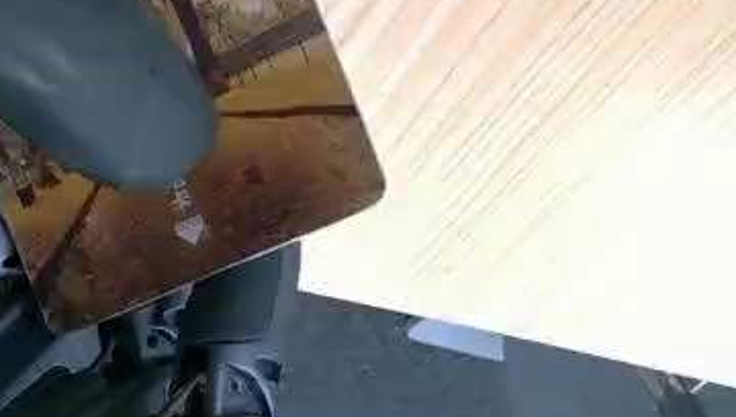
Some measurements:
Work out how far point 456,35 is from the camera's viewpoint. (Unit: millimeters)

around 209 millimeters

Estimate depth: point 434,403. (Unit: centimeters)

around 192.7 centimeters

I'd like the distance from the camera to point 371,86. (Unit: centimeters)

around 21.1 centimeters

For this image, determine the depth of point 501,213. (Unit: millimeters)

around 261 millimeters

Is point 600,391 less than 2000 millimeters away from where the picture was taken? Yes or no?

yes

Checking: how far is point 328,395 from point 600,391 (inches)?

around 21.6 inches

